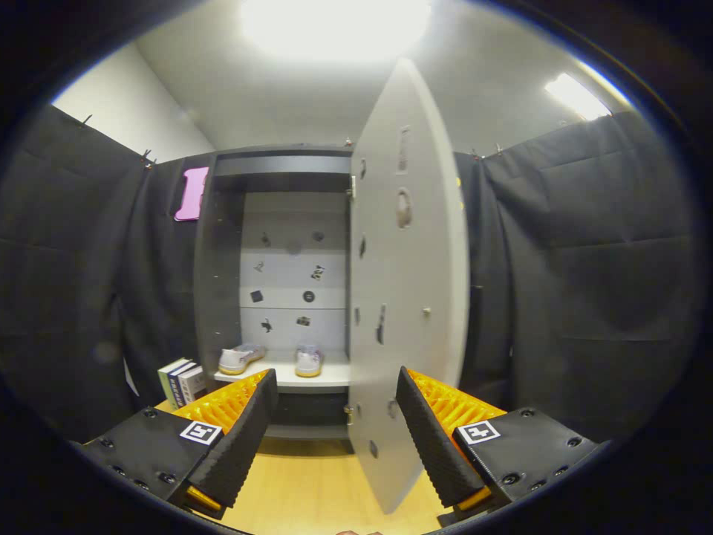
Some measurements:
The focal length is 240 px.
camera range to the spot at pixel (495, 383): 79 centimeters
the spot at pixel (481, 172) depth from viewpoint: 91 centimeters
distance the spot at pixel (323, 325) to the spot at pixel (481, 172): 104 centimeters
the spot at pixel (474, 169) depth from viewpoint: 94 centimeters
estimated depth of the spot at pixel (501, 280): 85 centimeters
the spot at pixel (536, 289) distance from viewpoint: 72 centimeters
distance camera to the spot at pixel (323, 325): 89 centimeters
